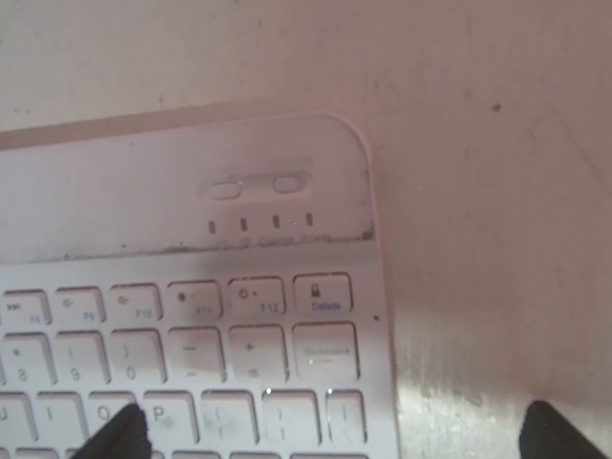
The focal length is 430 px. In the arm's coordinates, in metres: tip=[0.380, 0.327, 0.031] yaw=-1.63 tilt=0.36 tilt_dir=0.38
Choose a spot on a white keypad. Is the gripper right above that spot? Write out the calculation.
White keypad: pixel (76, 365)
Going straight down, the gripper lands at: (348, 380)
Error right in the image ≈ -0.080 m
Error up in the image ≈ -0.003 m
Image right, in the arm's axes = (cos(yaw), sin(yaw)) = (cos(-1.63), sin(-1.63)) = (-0.059, -0.998)
Image up, in the arm's axes = (-sin(yaw), cos(yaw)) = (0.998, -0.059)
Move = error right × image right + error up × image up = -0.080 × (-0.059, -0.998) + (-0.003) × (0.998, -0.059) = (0.002, 0.080) m
New position = tip + move = (0.380, 0.327) + (0.002, 0.080) = (0.382, 0.407) m
Length of the move = √(0.002² + 0.080²) = 0.080 m
Lined up (within 0.02 m)? 0.080 ≥ 0.02, so no
